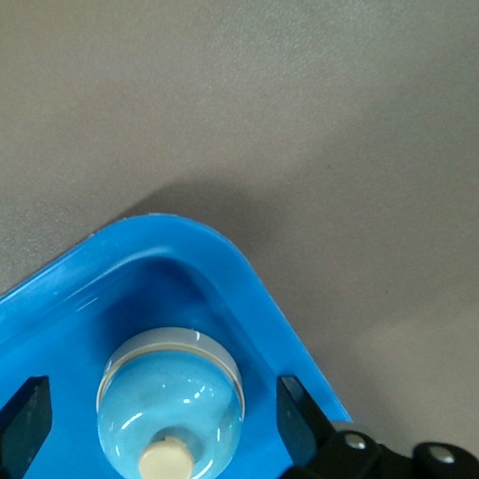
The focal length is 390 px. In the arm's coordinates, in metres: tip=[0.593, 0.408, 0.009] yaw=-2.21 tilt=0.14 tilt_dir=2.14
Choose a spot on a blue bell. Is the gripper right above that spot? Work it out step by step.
Blue bell: pixel (169, 401)
Spot straight below the gripper: (163, 381)
Error right in the picture ≈ 0.005 m
Error up in the picture ≈ 0.006 m, after correcting for the viewing angle (in raw pixels, the point is below the landing spot)
Picture right, in the arm's axes = (cos(yaw), sin(yaw)) = (cos(-2.21), sin(-2.21)) = (-0.597, -0.803)
Picture up, in the arm's axes = (-sin(yaw), cos(yaw)) = (0.803, -0.597)
Move = error right × picture right + error up × picture up = 0.005 × (-0.597, -0.803) + 0.006 × (0.803, -0.597) = (0.002, -0.008) m
New position = tip + move = (0.593, 0.408) + (0.002, -0.008) = (0.595, 0.400) m
Length of the move = √(0.002² + (-0.008)²) = 0.008 m
Lined up (within 0.02 m)? 0.008 < 0.02, so yes
